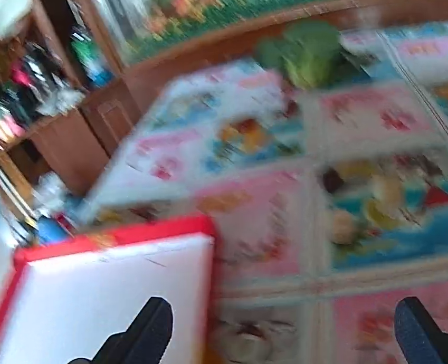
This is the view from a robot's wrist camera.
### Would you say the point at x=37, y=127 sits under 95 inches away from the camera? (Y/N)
Y.

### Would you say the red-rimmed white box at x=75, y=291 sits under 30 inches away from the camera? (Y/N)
Y.

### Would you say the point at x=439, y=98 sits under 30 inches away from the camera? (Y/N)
Y.

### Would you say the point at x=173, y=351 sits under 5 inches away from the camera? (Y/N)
N.

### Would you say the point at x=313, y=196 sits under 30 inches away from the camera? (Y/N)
Y.

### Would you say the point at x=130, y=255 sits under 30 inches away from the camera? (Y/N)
Y.

